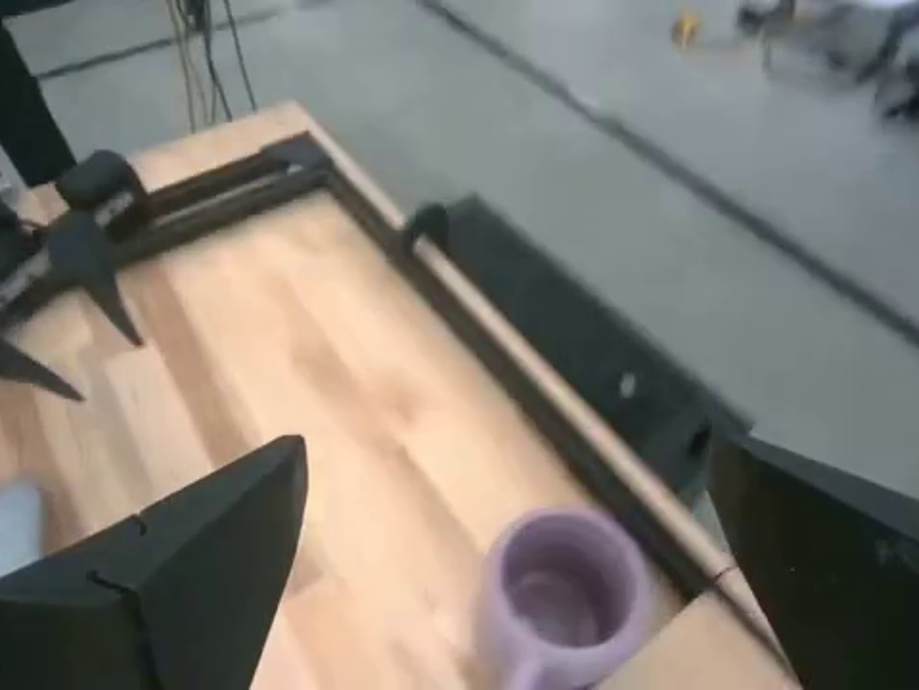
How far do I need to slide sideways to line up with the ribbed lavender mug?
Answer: Right: 6.5 centimetres.
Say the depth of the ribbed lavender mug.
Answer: 39.2 centimetres.
